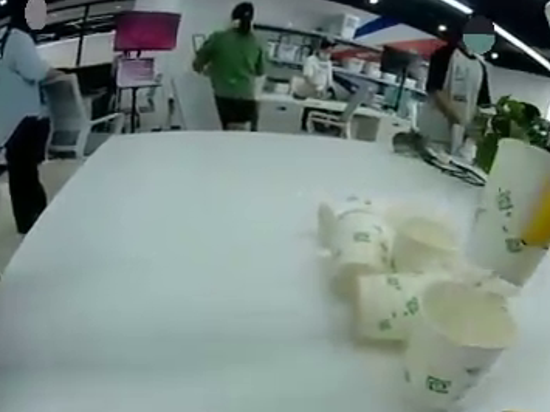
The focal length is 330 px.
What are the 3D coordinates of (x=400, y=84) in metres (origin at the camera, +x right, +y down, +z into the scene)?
(1.583, -1.724, 4.059)

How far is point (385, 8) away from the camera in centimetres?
438.2

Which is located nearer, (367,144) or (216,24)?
(367,144)

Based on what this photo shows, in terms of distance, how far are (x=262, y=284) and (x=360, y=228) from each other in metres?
0.12

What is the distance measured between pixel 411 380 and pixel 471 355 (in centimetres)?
5.7

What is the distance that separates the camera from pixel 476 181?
0.92 metres

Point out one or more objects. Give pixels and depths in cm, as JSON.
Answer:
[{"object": "potted plant", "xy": [515, 130], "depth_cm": 65.4}, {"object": "white round table", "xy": [165, 285], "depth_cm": 32.0}, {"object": "paper cup", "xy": [518, 206], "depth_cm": 15.6}]

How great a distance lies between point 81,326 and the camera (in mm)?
255

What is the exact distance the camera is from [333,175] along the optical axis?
0.74m

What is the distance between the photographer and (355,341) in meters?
0.26

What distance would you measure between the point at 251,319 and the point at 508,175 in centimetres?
23.6

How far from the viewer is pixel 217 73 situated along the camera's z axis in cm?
232.1

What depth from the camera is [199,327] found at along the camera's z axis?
0.27 m

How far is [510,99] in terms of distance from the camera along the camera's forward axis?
0.72 meters

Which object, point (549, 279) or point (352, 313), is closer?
point (352, 313)

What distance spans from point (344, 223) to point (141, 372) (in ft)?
0.83

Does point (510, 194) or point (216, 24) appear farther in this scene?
point (216, 24)

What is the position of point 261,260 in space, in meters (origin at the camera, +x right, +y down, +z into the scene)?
(-0.016, 0.062, 0.374)
